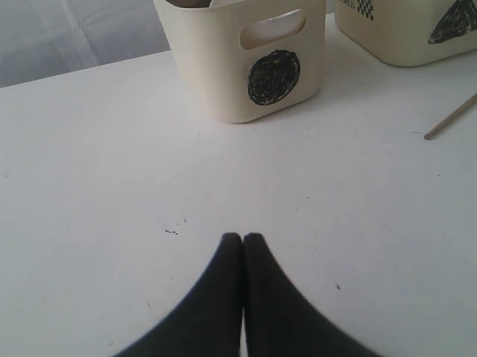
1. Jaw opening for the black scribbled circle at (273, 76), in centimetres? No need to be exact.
7 centimetres
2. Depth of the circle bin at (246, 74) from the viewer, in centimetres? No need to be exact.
41 centimetres
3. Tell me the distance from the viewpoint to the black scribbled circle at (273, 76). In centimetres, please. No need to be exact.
43 centimetres
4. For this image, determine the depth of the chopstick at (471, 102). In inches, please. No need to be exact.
17 inches
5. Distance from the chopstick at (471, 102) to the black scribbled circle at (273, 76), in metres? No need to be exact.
0.23 metres
